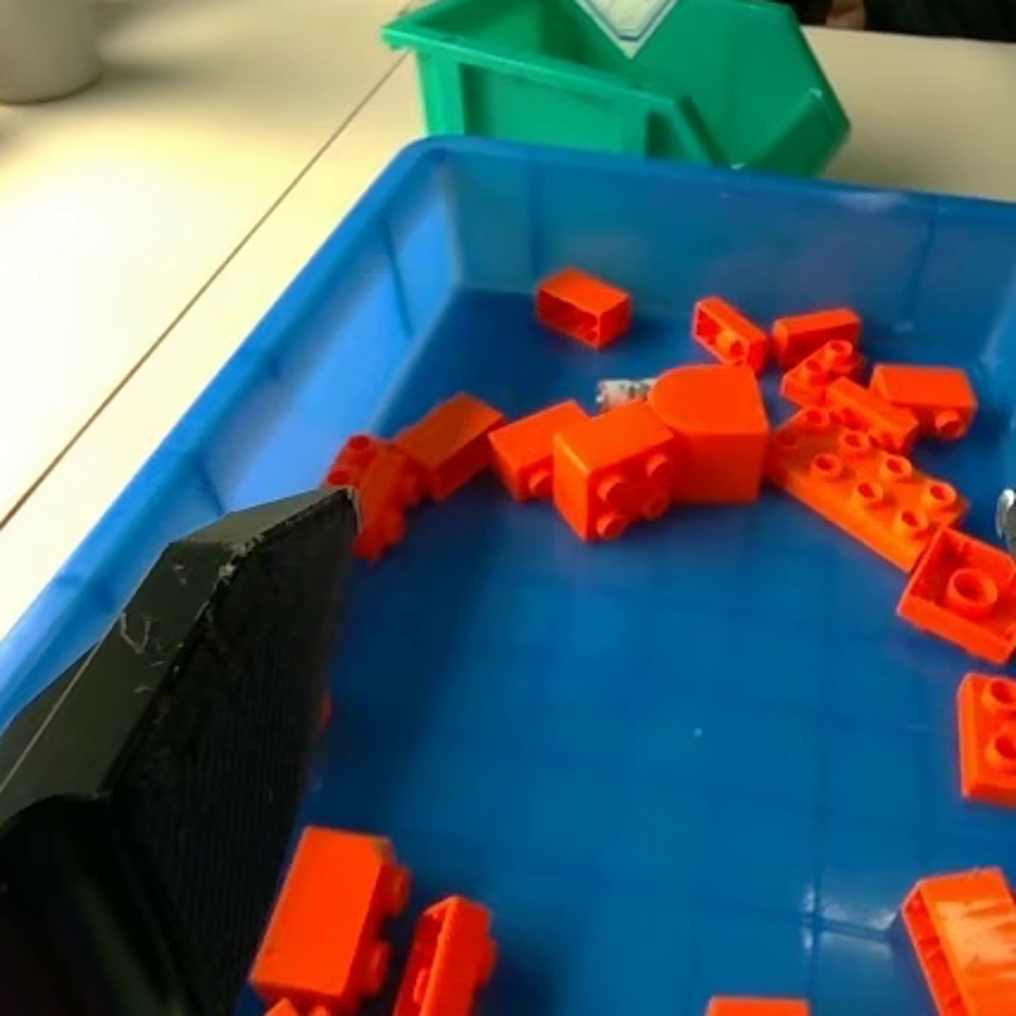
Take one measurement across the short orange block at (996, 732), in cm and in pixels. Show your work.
Real size ≈ 3.0 cm
Edge pixels: (994, 678), (1001, 806)
Apparent size = √((1001 - 994)² + (806 - 678)²) = 128 px
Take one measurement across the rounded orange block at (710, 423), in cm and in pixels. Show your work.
Real size ≈ 4.0 cm
Edge pixels: (710, 367), (710, 503)
Apparent size = 503 - 367 = 136 px
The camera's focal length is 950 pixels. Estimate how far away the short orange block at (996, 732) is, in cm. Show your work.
Depth = focal length × real size / apparent size = 950 × 3.0 / 128 = 22.3 cm
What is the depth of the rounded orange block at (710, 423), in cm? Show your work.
Depth = focal length × real size / apparent size = 950 × 4.0 / 136 = 27.9 cm
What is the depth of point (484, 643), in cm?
24.4
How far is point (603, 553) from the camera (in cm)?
26.7
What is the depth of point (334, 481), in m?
0.269
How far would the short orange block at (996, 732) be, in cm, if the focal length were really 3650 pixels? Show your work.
Depth = focal length × real size / apparent size = 3650 × 3.0 / 128 = 85.5 cm
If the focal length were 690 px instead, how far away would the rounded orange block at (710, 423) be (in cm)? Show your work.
Depth = focal length × real size / apparent size = 690 × 4.0 / 136 = 20.3 cm
